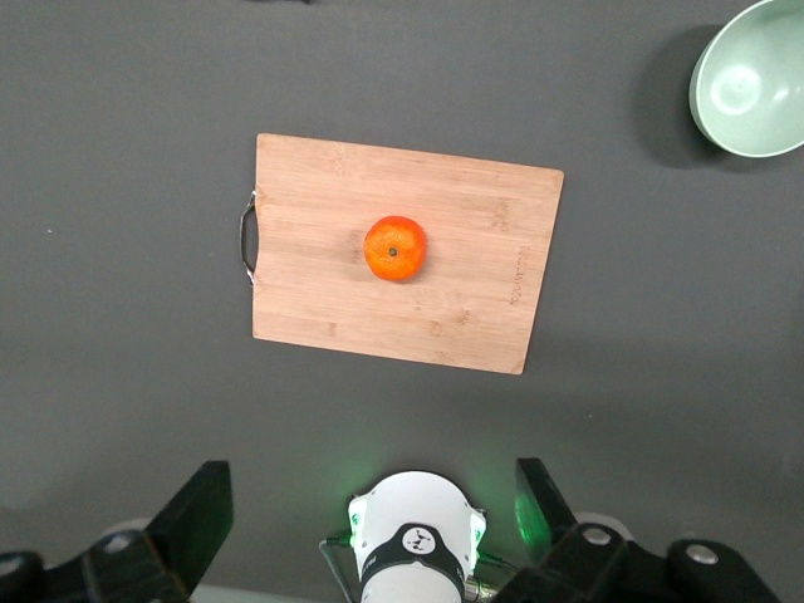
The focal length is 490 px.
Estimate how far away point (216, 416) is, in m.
0.638
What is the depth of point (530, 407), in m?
0.607
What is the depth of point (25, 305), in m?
0.609
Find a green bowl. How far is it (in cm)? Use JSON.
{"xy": [746, 87], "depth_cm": 47.9}
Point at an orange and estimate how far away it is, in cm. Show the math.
Location: (395, 244)
Edge pixels: (395, 216), (395, 279)
Span in pixels = 279 - 216 = 63 px
Actual span ≈ 6.6 cm
Depth = focal length * actual span / span in pixels = 490 * 6.6 / 63 = 51.3 cm
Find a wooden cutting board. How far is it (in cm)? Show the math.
Location: (465, 313)
Edge pixels: (259, 234), (542, 273)
Span in pixels = sqrt((542 - 259)^2 + (273 - 234)^2) = 286 px
Actual span ≈ 32.3 cm
Depth = focal length * actual span / span in pixels = 490 * 32.3 / 286 = 55.3 cm
